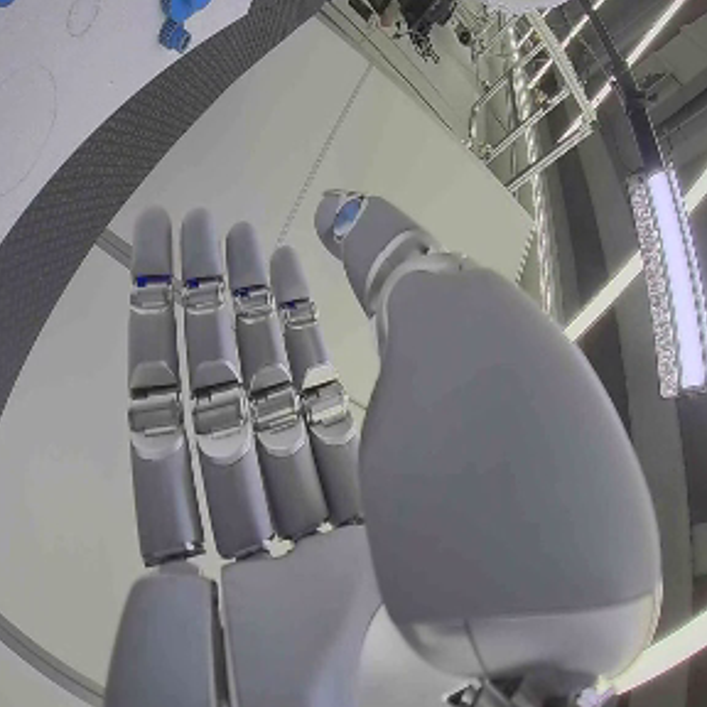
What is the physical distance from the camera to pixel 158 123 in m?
0.283

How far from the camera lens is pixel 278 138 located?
3.170ft

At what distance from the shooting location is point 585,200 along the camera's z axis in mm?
2165

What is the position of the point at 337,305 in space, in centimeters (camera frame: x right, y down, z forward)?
(-5.6, -13.2, 114.3)

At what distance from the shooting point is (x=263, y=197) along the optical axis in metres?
0.994

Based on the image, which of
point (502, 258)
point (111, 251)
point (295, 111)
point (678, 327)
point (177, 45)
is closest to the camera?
point (177, 45)

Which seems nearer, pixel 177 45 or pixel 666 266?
pixel 177 45

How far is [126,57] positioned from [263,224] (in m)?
0.864

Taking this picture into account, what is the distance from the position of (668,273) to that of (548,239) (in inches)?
85.79

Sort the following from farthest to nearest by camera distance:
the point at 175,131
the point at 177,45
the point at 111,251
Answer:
the point at 111,251 → the point at 175,131 → the point at 177,45

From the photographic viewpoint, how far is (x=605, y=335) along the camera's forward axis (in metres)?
1.938

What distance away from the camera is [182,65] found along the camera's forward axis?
0.831 ft

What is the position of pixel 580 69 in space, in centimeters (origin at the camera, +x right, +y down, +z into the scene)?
(206.9, -211.5, 214.7)

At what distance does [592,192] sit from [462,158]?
180.3 cm

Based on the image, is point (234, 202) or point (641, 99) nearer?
point (641, 99)

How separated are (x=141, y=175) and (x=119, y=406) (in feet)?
2.249

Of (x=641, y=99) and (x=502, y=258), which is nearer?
(x=641, y=99)

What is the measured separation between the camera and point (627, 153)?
5.841ft

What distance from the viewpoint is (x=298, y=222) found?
1.047m

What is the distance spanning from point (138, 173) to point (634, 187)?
85.2 cm

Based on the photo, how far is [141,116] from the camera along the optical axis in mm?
244

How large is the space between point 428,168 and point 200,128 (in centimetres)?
80.6

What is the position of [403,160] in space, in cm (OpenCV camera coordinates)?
(17.5, -56.1, 111.4)
